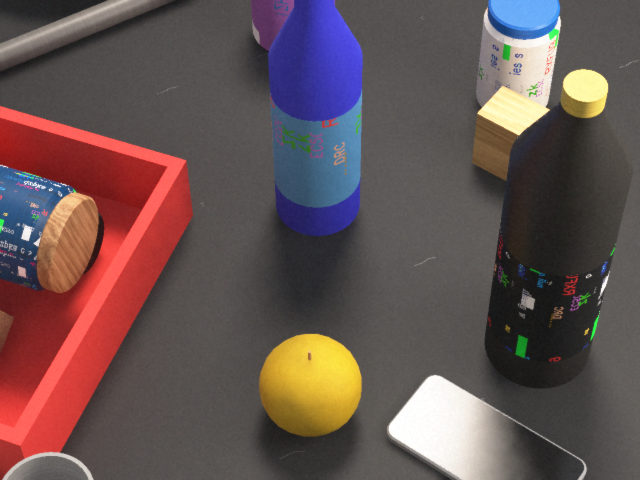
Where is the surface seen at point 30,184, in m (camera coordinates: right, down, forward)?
(-0.230, -0.044, 1.177)

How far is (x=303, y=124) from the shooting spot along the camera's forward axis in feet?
3.944

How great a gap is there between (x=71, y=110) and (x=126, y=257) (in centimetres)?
25.8

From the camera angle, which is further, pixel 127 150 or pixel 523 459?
pixel 127 150

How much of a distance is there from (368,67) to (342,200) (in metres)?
0.207

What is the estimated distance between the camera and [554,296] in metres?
1.113

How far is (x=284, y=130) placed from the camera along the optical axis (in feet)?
4.006

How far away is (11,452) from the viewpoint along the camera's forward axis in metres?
1.116

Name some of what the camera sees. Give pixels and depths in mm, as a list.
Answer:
- jar [518, 49]: 1317 mm

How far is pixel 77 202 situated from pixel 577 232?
39.4 cm

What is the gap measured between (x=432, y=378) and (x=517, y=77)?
305 millimetres

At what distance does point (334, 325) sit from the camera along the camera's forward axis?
1256 mm

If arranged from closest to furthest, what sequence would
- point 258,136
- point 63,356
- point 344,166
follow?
point 63,356 → point 344,166 → point 258,136

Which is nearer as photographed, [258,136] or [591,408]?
[591,408]

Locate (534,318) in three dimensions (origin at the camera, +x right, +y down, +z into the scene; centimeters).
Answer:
(16.5, 6.0, 114.1)

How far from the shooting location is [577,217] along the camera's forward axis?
3.408ft

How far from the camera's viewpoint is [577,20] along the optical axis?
1481mm

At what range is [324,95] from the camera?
3.854 ft
